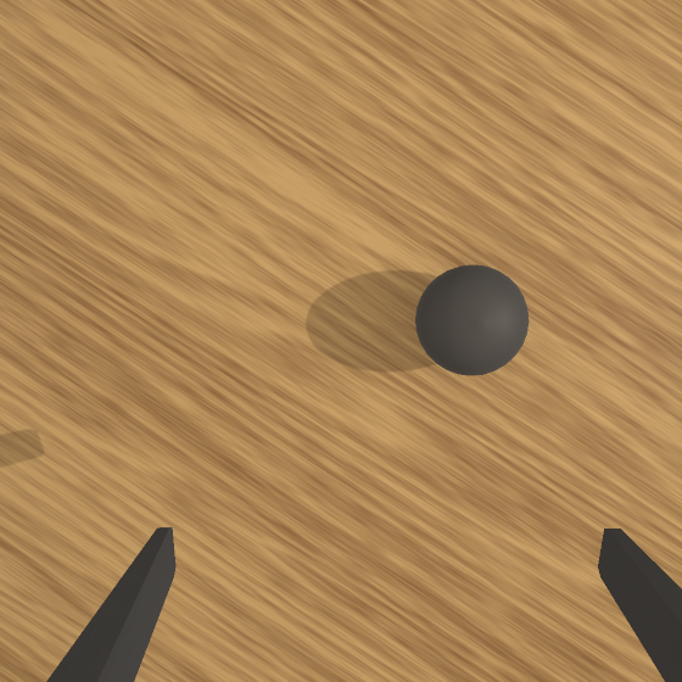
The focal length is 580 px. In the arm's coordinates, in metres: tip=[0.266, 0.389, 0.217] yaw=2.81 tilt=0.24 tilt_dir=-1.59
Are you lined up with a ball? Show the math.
Ball: pixel (471, 319)
Where the gripper would land: (383, 412)
Error right in the image ≈ 0.028 m
Error up in the image ≈ 0.039 m
Image right, in the arm's axes = (cos(yaw), sin(yaw)) = (cos(2.81), sin(2.81)) = (-0.946, 0.326)
Image up, in the arm's axes = (-sin(yaw), cos(yaw)) = (-0.326, -0.946)
Move = error right × image right + error up × image up = 0.028 × (-0.946, 0.326) + 0.039 × (-0.326, -0.946) = (-0.039, -0.028) m
Target = tip + move = (0.266, 0.389) + (-0.039, -0.028) = (0.227, 0.361) m
Length of the move = √((-0.039)² + (-0.028)²) = 0.048 m
Lined up (within 0.02 m)? 0.048 ≥ 0.02, so no
